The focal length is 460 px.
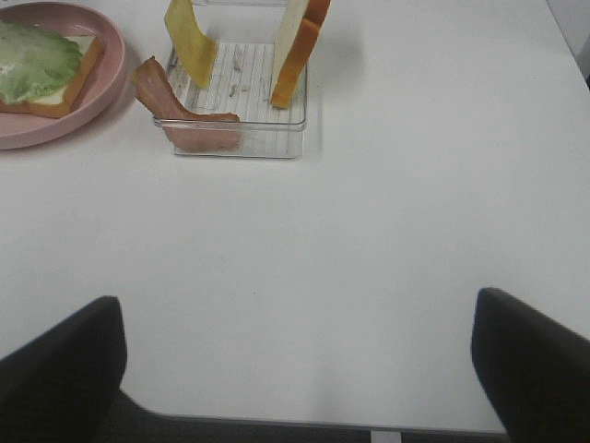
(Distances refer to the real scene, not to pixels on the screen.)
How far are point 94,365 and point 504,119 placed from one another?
457 millimetres

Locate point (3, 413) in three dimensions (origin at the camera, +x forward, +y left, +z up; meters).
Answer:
(0.075, 0.047, -0.034)

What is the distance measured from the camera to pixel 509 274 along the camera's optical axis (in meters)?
0.364

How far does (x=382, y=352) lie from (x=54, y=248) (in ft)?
0.874

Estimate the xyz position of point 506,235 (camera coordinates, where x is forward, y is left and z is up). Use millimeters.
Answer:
(385, -175, -26)

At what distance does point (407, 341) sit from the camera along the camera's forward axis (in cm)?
33.2

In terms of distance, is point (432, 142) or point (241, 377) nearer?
point (241, 377)

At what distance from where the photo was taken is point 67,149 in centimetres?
43.3

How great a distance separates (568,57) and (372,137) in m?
0.263

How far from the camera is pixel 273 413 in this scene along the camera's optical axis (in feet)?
0.995

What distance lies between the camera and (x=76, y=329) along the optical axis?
9.9 centimetres

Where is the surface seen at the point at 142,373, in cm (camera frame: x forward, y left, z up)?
(31.7, 10.4, -11.5)

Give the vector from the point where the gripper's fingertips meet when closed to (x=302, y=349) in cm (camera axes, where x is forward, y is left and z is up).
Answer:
(20.7, -0.5, -7.1)

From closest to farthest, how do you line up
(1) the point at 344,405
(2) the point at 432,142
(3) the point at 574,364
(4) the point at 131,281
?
1. (3) the point at 574,364
2. (1) the point at 344,405
3. (4) the point at 131,281
4. (2) the point at 432,142

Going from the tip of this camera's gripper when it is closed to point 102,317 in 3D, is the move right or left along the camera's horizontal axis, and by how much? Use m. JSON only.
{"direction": "left", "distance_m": 0.045}

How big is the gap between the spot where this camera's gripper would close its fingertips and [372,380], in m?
0.221

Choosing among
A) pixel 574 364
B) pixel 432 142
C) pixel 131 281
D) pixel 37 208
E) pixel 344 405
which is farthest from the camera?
pixel 432 142

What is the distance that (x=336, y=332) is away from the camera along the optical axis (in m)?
0.335

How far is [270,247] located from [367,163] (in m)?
0.126

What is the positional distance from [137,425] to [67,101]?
0.298 metres

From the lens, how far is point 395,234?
15.11 inches

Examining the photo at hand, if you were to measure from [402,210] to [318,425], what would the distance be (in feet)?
0.608

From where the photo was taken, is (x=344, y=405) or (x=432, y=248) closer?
(x=344, y=405)

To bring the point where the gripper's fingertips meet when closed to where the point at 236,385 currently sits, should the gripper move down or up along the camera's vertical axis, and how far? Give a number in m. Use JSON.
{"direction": "down", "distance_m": 0.091}

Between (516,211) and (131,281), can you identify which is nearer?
(131,281)

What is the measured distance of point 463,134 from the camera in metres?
0.452

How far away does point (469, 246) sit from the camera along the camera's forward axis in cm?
37.8
